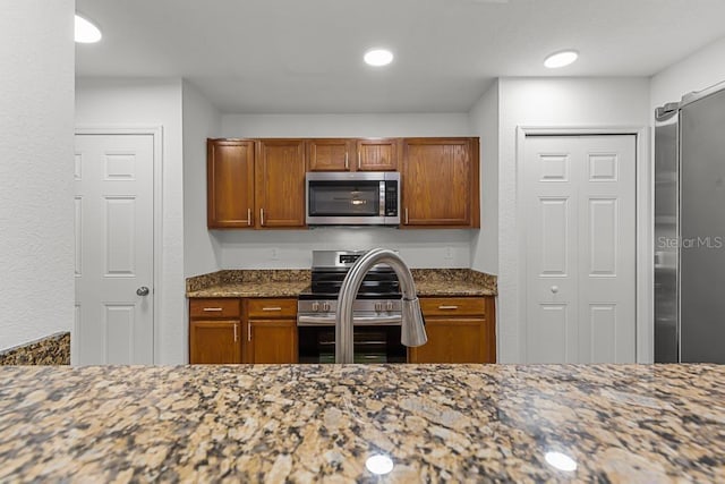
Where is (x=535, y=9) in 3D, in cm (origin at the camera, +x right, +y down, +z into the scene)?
(88, -118, 202)

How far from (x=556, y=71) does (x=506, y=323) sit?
181cm

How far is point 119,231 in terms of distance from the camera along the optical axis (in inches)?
113

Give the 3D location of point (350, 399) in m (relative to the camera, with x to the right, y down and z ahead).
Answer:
(-0.01, 0.19, 0.49)

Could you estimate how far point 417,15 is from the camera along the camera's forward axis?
207 cm

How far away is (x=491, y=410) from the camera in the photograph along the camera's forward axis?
45 cm

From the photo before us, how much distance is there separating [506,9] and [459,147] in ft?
4.43

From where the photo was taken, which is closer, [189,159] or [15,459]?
[15,459]

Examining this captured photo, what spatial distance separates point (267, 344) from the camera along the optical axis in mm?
2957

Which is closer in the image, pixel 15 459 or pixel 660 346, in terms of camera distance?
pixel 15 459

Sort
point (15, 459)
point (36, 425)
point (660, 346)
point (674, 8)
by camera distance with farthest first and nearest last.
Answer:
1. point (660, 346)
2. point (674, 8)
3. point (36, 425)
4. point (15, 459)

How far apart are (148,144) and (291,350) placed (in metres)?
1.81

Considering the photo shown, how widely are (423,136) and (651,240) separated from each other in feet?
6.48

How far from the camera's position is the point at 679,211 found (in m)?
2.37

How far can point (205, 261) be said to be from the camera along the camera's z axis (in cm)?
326

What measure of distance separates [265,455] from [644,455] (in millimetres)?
337

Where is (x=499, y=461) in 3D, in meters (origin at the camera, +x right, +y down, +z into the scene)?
(0.12, 0.19, 0.34)

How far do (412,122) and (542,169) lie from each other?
128 centimetres

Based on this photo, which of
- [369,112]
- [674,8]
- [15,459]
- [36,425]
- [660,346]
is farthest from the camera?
[369,112]

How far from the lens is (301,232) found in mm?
3680

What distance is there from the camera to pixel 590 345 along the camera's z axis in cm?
292

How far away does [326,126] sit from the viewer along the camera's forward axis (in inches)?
144

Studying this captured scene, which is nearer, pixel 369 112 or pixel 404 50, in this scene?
pixel 404 50
